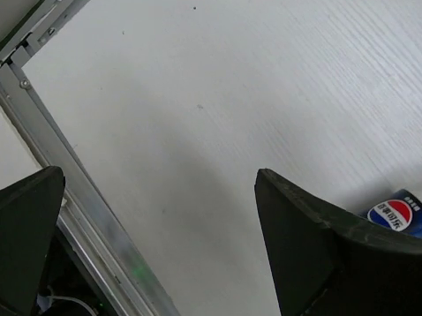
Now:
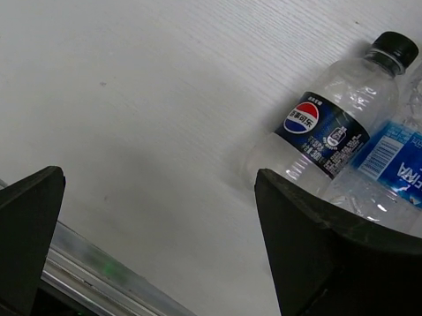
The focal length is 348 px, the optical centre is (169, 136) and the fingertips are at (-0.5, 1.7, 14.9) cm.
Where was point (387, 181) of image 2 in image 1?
out of view
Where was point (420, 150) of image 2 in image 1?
out of view
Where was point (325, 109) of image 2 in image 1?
[420, 216]
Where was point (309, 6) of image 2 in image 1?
out of view
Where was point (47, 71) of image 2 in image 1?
[152, 77]
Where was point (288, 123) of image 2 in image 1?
[373, 214]
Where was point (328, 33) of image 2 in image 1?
out of view
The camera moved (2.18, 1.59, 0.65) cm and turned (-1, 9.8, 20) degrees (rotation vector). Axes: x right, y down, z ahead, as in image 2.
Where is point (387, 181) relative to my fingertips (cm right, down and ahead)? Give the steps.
Same point in image 1: out of view, so can't triangulate
Depth by eye ≈ 23.8 cm
Right of the camera ≈ 15.1 cm
Down from the camera ≈ 3.1 cm
Offset = (right, down, depth) - fingertips = (15.1, 3.1, 23.8) - (-0.5, 1.7, 14.9) = (15.6, 1.4, 8.9) cm
Between the fingers? no
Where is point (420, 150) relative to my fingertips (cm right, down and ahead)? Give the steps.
Same point in image 1: out of view, so can't triangulate
Depth by eye ≈ 23.1 cm
Right of the camera ≈ 16.9 cm
Down from the camera ≈ 0.9 cm
Offset = (right, down, depth) - fingertips = (16.9, 0.9, 23.1) - (-0.5, 1.7, 14.9) = (17.4, -0.8, 8.2) cm
Between the fingers? no
